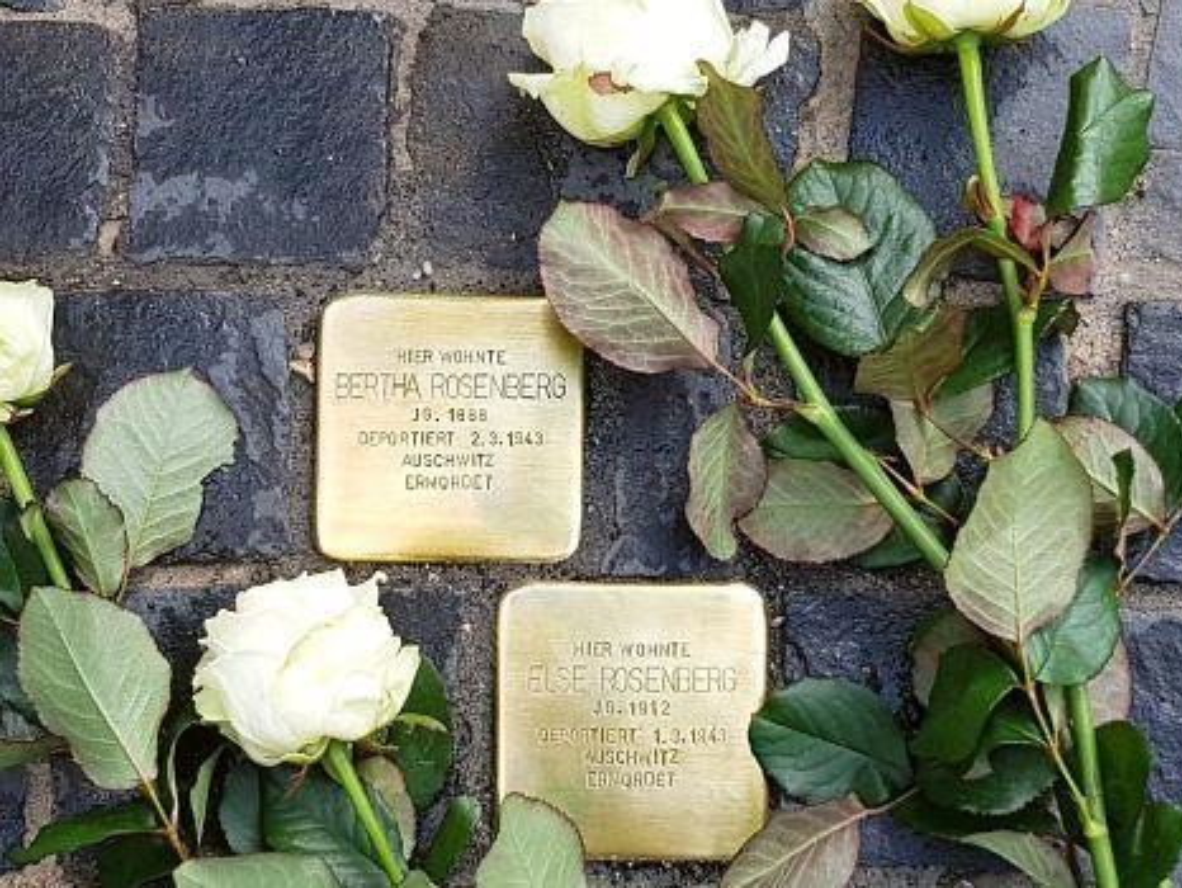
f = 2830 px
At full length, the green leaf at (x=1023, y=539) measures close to 2.8 inches.
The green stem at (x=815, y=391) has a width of 0.3 inches.
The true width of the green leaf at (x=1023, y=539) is 1.6 inches.
